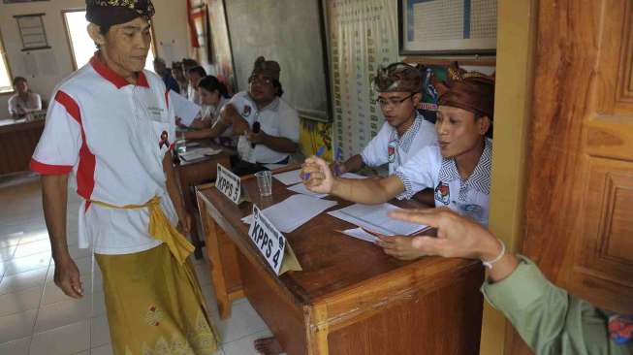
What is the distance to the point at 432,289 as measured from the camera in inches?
47.3

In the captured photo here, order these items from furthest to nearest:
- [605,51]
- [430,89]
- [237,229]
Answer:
[430,89]
[237,229]
[605,51]

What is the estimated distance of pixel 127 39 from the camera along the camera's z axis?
4.64 feet

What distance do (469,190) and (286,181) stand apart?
0.83 metres

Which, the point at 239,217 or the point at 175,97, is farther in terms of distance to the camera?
the point at 175,97

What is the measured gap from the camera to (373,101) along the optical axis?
8.92 feet

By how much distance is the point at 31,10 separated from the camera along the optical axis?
6.82 meters

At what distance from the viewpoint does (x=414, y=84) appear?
6.35ft

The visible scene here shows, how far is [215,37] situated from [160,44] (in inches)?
79.8

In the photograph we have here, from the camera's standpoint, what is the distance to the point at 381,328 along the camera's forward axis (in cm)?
119

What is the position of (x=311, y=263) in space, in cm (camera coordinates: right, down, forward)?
(-1, 24, 120)

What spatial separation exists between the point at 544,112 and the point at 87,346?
236cm

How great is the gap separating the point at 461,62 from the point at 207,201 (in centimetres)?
128

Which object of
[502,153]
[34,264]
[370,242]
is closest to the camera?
[502,153]

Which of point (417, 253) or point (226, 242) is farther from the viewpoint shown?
point (226, 242)

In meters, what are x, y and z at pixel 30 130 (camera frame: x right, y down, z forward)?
(-3.88, -0.64, 5.86)

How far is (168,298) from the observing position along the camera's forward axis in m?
1.70

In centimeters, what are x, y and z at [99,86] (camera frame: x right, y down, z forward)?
(-71, -30, 141)

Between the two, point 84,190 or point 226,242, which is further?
point 226,242

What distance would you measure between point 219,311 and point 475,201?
1536mm

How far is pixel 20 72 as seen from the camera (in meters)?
6.94

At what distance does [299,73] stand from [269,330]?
2144mm

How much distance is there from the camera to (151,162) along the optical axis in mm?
1575
